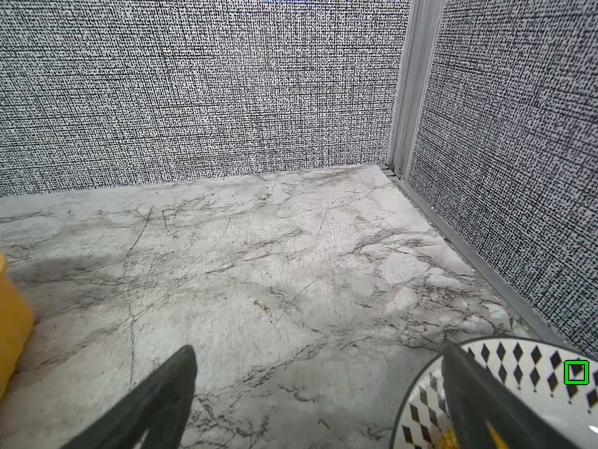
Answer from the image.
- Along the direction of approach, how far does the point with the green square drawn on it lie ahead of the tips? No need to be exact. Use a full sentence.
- The along-axis distance from the fingertips to the point with the green square drawn on it works out to 5 centimeters.
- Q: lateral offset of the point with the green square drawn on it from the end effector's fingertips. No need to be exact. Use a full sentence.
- For the fingers to line up with the point with the green square drawn on it, the hand should shift 17 centimeters right.
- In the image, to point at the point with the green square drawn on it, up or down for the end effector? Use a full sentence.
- To face the point with the green square drawn on it head-on, the arm should shift in its camera frame down.
